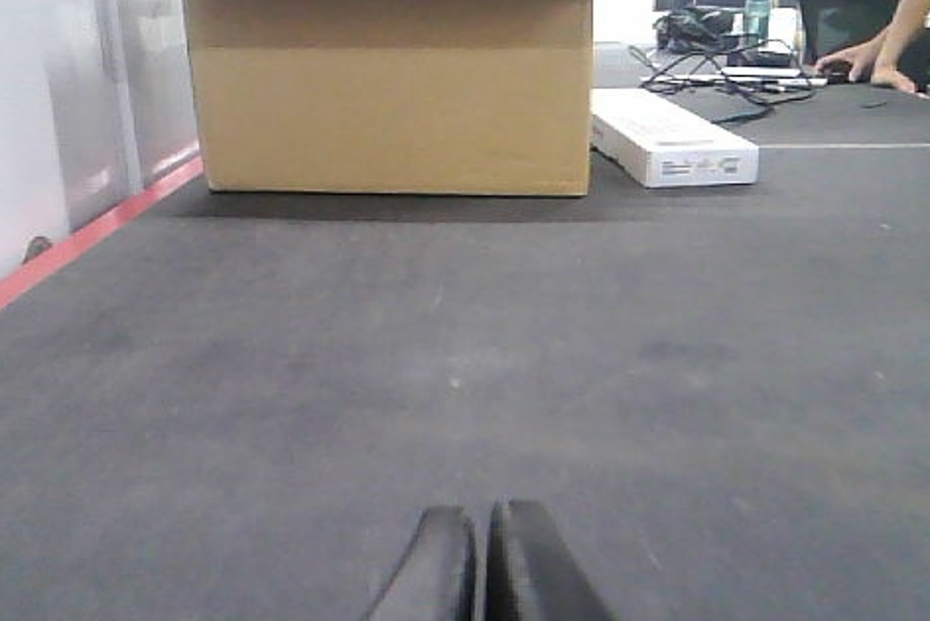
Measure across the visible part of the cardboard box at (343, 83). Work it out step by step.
True span ≈ 44.5 cm
Endpoints: (194, 83), (590, 83)
Apparent span = 590 - 194 = 396 px
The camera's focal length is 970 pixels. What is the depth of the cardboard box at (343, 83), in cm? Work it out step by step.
Distance = focal length · true span / apparent span = 970 · 44.5 / 396 = 109.0 cm
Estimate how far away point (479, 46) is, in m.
1.064
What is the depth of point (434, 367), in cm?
65.7
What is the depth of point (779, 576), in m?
0.432
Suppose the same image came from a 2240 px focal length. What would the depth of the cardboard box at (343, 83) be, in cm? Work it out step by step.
Distance = focal length · true span / apparent span = 2240 · 44.5 / 396 = 251.7 cm
